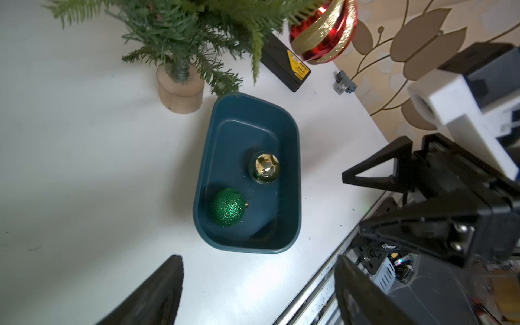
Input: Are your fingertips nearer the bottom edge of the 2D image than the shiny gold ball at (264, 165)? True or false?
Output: true
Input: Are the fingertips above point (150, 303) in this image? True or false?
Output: true
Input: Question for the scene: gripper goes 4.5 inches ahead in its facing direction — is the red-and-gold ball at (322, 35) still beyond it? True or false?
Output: true
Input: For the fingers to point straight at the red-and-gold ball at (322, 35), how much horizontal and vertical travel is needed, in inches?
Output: 2.5 to the right, then 4.4 up
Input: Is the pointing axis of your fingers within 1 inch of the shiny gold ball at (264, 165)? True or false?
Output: false
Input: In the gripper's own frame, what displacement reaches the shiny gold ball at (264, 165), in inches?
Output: 0.3 to the right, then 2.3 down, then 8.6 forward
